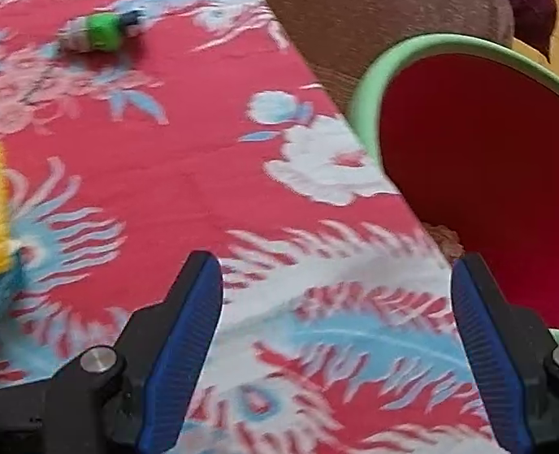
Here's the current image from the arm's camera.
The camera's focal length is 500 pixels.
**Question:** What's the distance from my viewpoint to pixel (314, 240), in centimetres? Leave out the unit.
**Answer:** 21.3

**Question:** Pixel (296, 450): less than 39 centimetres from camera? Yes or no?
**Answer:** yes

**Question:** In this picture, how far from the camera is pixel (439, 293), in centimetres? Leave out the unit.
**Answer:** 20.9

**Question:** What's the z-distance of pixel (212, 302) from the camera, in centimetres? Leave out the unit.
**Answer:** 11.6

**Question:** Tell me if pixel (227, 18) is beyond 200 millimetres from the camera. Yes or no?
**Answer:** yes

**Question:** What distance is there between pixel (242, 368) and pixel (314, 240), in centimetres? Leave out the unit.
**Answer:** 6.4

